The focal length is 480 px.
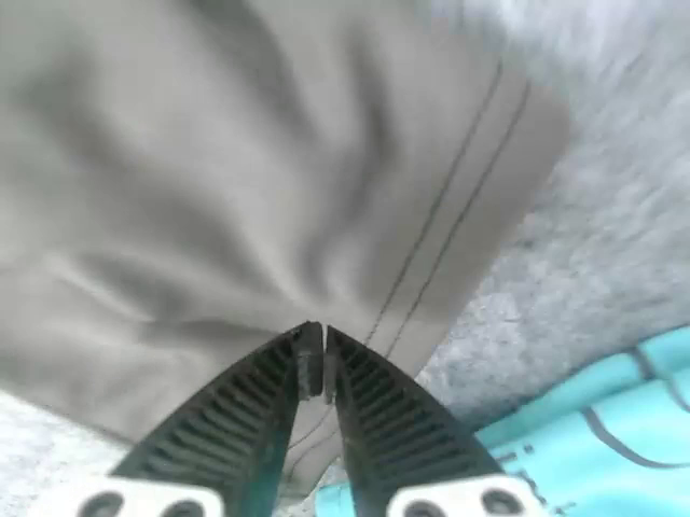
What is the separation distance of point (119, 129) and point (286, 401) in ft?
0.262

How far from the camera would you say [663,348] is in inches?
5.64

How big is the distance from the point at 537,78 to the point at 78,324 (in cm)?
15.4

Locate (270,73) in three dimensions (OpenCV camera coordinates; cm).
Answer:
(-2.0, -4.3, 11.4)

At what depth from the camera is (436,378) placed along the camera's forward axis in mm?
160

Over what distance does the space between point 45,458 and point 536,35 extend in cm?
22.7

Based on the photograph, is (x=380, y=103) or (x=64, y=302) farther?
(x=64, y=302)

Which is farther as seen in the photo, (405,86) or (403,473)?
(405,86)

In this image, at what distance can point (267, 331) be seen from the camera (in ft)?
0.510

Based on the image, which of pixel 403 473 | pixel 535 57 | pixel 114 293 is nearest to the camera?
pixel 403 473

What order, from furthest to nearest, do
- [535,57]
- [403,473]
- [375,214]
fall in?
[375,214]
[535,57]
[403,473]

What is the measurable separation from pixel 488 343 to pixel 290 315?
0.204ft

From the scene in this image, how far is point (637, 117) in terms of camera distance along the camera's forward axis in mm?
113

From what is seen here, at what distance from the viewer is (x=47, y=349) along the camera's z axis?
16.6 centimetres

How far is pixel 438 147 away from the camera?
120mm

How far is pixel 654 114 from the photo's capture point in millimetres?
112

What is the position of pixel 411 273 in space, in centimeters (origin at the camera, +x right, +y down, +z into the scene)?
(1.6, 0.4, 14.0)

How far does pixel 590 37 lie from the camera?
4.11 inches

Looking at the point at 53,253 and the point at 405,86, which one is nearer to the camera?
the point at 405,86

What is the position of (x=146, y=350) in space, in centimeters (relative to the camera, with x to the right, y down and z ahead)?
(-7.0, 3.1, 16.4)

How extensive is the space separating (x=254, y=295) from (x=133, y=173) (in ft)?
0.157

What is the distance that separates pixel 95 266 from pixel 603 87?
0.145m

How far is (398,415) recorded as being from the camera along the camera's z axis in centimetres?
9.7
